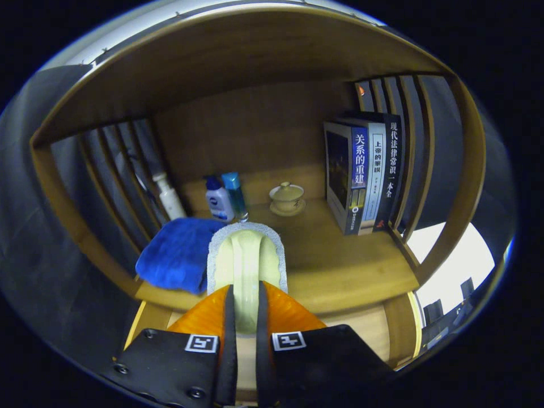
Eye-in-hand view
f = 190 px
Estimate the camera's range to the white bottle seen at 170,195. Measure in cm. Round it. Somewhere near 42cm.
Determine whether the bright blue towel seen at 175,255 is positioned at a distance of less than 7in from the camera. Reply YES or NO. NO.
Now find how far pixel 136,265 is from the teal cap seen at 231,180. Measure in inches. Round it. 12in or so.
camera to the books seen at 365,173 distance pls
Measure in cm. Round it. Around 30cm.
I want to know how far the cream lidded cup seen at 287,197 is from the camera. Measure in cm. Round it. Close to 44cm.
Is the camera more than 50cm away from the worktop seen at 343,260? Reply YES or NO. NO.
